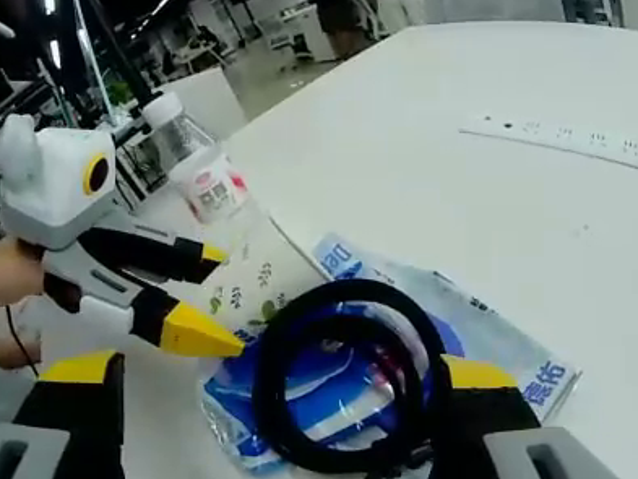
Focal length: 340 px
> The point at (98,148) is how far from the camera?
6.6 in
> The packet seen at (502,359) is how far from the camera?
6.6 in
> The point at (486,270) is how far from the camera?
9.0 in
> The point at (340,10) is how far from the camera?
113.8 in
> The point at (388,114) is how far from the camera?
18.5 in
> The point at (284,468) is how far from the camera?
6.8 in
